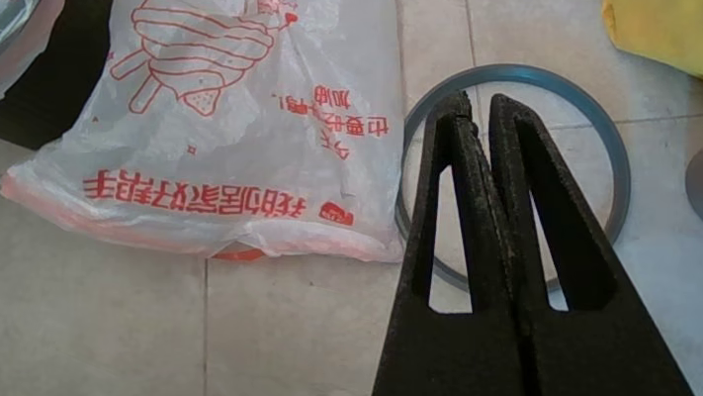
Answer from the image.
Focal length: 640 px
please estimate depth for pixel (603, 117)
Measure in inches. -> roughly 26.3 inches
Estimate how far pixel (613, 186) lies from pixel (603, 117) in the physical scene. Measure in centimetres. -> roughly 7.7 centimetres
